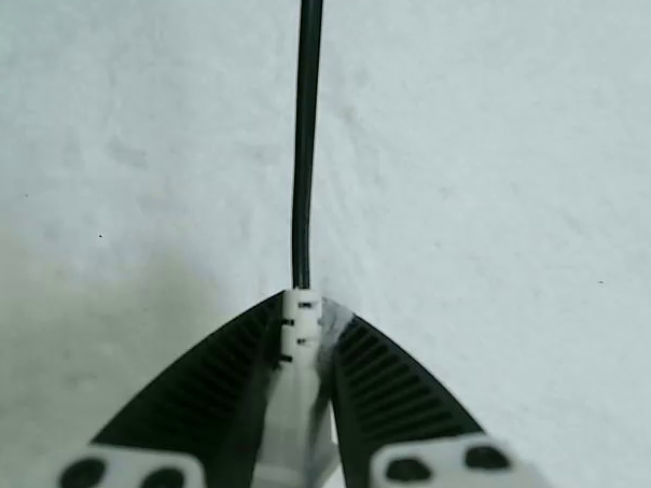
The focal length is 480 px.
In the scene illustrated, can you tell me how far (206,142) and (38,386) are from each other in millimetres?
108

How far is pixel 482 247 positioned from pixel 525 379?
0.054 metres

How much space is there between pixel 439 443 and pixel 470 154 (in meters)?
0.152

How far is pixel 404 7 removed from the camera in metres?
0.219

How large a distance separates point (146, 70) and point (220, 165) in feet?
0.166

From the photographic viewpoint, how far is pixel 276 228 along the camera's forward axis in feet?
0.631

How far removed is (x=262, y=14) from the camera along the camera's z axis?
8.32 inches

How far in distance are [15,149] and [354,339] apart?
15.7 cm

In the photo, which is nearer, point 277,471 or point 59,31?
point 277,471

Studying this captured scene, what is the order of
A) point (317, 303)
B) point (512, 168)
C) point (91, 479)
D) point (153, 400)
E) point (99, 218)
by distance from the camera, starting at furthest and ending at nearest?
point (512, 168)
point (99, 218)
point (317, 303)
point (153, 400)
point (91, 479)

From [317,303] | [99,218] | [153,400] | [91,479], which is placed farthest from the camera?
[99,218]

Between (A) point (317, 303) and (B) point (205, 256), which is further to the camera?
(B) point (205, 256)

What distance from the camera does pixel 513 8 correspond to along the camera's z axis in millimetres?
224

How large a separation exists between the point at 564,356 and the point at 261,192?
0.450 feet

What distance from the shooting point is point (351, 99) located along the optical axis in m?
0.207

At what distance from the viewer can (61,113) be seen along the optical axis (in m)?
0.194

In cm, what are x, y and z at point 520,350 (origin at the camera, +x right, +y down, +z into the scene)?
(7.7, 4.2, 19.1)

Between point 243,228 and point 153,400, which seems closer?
point 153,400

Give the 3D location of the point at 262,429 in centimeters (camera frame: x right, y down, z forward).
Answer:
(-1.4, 4.2, 11.0)

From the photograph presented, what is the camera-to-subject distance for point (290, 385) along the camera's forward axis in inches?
4.50

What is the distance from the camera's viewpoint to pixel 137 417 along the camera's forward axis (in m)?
0.086

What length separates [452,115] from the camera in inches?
8.27

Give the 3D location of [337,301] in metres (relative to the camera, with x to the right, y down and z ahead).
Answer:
(0.005, 0.022, 0.188)
